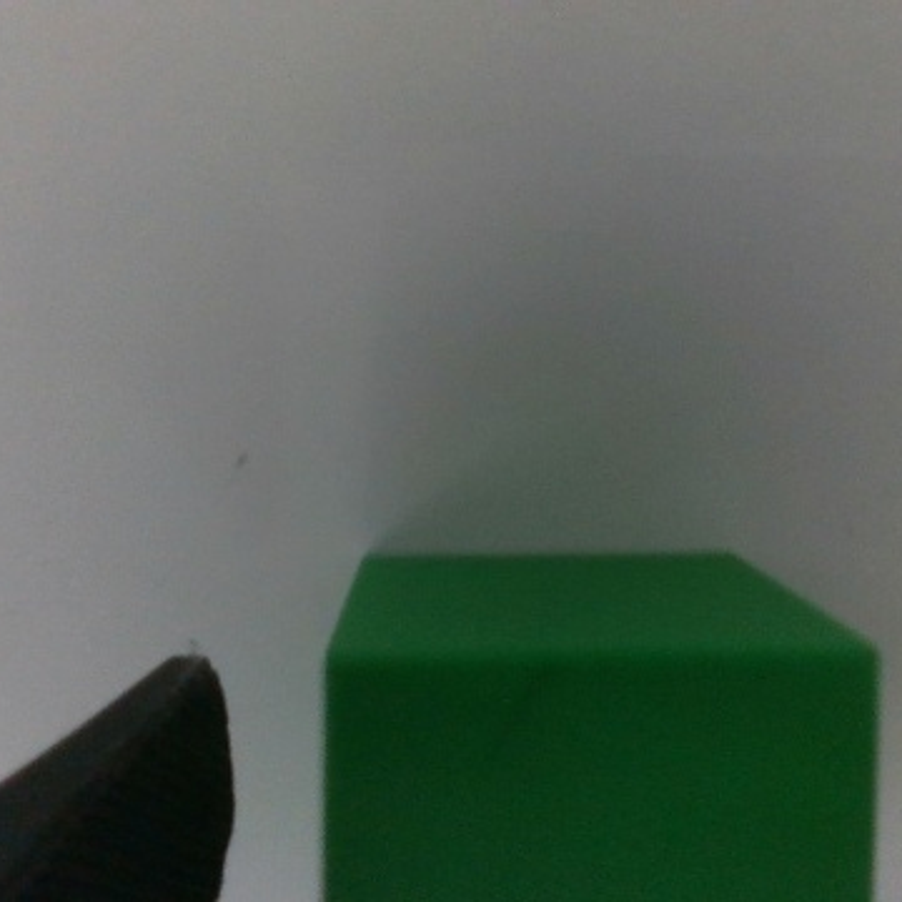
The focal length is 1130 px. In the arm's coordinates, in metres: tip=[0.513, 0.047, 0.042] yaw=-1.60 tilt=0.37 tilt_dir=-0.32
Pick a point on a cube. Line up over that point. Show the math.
Cube: pixel (602, 727)
Spot straight below the gripper: (564, 762)
Gap right in the image ≈ 0.004 m
Gap up in the image ≈ 0.004 m
Image right, in the arm's axes = (cos(yaw), sin(yaw)) = (cos(-1.60), sin(-1.60)) = (-0.029, -1.000)
Image up, in the arm's axes = (-sin(yaw), cos(yaw)) = (1.000, -0.029)
Move = gap right × image right + gap up × image up = 0.004 × (-0.029, -1.000) + 0.004 × (1.000, -0.029) = (0.004, -0.004) m
Goal = tip + move = (0.513, 0.047) + (0.004, -0.004) = (0.517, 0.043) m
Distance to move = √(0.004² + (-0.004)²) = 0.006 m
Lined up before moving (within 0.02 m)? 0.006 < 0.02, so yes
